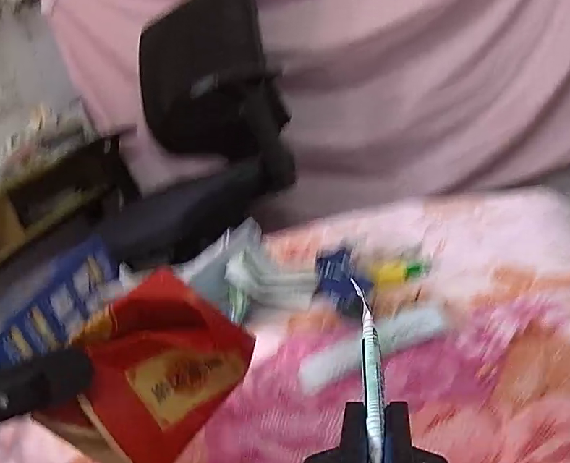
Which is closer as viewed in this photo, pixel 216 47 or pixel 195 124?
pixel 216 47

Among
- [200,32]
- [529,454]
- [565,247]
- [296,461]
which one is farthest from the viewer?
[200,32]

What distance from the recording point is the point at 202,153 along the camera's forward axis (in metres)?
1.184

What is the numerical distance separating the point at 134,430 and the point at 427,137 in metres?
1.013

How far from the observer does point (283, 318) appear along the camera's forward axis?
28.8cm

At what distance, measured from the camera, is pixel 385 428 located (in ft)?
0.333

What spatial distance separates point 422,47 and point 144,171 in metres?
0.813

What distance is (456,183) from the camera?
1029 millimetres

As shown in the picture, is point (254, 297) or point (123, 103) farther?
point (123, 103)

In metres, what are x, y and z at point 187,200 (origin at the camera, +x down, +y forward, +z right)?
(-0.058, 0.790, -0.176)

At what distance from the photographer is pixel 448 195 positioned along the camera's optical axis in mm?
1054

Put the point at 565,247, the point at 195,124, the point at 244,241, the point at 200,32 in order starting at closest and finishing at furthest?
the point at 565,247 → the point at 244,241 → the point at 200,32 → the point at 195,124

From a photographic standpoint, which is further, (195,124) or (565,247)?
(195,124)

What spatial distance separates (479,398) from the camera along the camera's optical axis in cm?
16.0

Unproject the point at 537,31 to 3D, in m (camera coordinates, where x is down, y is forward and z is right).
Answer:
(-0.497, 0.840, 0.549)

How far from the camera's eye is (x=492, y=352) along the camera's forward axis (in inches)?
7.18

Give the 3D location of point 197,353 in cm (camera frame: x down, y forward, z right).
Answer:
(4.7, 17.0, -3.6)

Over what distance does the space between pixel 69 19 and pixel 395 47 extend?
96.3cm

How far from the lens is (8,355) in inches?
11.03

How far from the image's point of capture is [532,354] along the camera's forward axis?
0.171 metres

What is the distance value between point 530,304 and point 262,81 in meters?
0.722

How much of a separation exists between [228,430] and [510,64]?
1.014 metres

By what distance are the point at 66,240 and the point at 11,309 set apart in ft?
3.073
